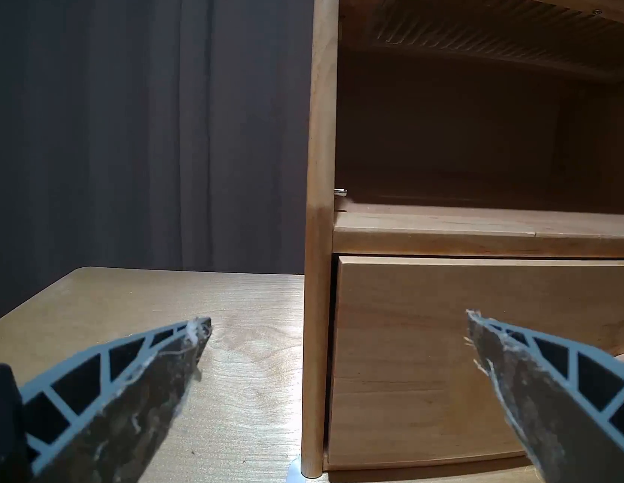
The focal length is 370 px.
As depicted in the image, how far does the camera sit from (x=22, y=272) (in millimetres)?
1042

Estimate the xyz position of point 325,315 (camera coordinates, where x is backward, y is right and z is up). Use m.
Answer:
(-0.194, 0.006, -0.040)

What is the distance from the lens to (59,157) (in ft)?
3.146

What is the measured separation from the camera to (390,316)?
19.1 centimetres

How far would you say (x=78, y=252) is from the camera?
1.028 metres

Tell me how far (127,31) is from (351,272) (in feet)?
3.384

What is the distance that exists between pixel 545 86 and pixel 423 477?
558mm

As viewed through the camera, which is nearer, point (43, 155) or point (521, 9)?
point (521, 9)

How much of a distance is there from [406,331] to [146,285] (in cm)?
44.6

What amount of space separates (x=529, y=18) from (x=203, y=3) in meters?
0.890

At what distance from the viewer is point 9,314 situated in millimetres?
417

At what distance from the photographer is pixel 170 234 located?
1.021m

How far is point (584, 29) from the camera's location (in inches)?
9.76

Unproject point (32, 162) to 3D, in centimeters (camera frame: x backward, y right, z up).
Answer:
(-96.0, -78.9, 21.5)

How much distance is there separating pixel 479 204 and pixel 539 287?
9.9cm

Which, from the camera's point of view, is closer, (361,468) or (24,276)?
(361,468)

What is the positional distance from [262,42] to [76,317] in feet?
2.615

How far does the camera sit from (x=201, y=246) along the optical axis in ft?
3.390

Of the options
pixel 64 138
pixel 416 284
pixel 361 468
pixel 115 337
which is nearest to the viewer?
pixel 416 284

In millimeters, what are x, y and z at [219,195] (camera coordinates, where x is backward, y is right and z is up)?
(-1002, -254, 125)

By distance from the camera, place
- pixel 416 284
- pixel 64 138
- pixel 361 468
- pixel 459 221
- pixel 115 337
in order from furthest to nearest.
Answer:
pixel 64 138
pixel 115 337
pixel 361 468
pixel 459 221
pixel 416 284

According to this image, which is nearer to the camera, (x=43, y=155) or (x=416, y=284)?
(x=416, y=284)

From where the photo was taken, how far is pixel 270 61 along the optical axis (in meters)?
0.927
